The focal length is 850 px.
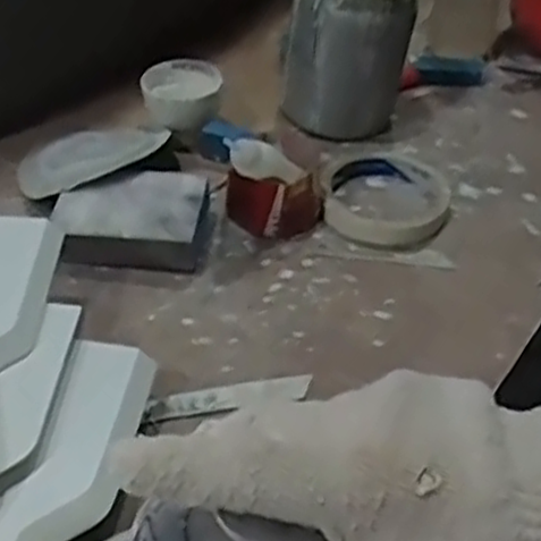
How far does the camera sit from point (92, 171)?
59.0 cm

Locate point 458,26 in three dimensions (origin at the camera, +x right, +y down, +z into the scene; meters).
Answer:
(0.186, -0.241, 0.857)

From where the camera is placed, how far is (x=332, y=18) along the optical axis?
634 mm

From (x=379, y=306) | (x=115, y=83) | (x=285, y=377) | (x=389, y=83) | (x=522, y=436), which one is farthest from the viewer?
(x=115, y=83)

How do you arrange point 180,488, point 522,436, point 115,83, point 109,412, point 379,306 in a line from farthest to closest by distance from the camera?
point 115,83, point 379,306, point 109,412, point 522,436, point 180,488

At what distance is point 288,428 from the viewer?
285 millimetres

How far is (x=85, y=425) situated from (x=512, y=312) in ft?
0.970

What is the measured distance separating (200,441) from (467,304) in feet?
1.131

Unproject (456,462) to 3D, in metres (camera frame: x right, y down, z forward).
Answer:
(0.059, 0.061, 0.270)

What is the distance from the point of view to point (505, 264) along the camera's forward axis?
1.982 feet

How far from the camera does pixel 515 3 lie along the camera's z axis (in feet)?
2.865

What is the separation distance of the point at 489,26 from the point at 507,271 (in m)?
0.354

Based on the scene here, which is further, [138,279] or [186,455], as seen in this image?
[138,279]

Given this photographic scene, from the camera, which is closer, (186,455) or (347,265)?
(186,455)

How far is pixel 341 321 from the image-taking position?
53.9cm

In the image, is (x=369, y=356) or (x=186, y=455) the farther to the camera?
(x=369, y=356)

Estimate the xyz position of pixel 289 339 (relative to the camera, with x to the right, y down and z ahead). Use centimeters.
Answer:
(1.2, 4.3, 52.4)

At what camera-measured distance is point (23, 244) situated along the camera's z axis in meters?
0.487

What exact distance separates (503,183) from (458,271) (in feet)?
0.398

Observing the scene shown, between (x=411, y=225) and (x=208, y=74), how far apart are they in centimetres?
20.1

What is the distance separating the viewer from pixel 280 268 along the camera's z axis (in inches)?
22.60

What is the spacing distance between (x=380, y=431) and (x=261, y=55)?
1.914 ft

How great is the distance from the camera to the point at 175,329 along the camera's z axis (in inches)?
20.74
